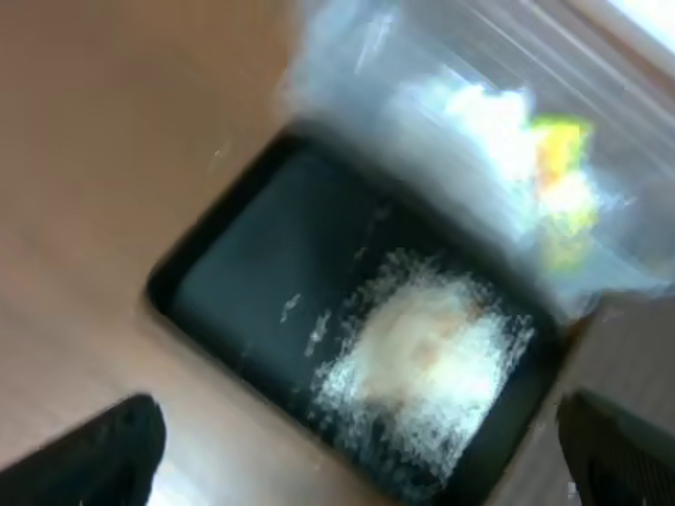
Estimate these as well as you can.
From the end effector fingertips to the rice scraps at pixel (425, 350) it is 27.4 centimeters.
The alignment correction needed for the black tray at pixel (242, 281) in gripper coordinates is 8.8 centimeters left and 9.9 centimeters down.
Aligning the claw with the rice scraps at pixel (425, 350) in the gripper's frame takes 5.3 centimeters right and 15.5 centimeters down.
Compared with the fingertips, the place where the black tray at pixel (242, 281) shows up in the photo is higher.
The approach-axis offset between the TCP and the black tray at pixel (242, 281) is 23.2 centimeters.
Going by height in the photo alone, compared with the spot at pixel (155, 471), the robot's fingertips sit higher.
